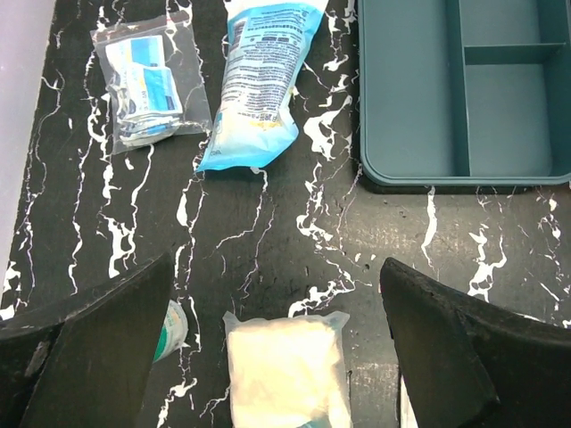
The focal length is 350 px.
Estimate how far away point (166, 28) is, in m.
0.315
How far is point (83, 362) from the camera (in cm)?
8.2
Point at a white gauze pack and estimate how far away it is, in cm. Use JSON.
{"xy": [286, 365], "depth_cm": 24.3}
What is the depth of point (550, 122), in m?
0.273
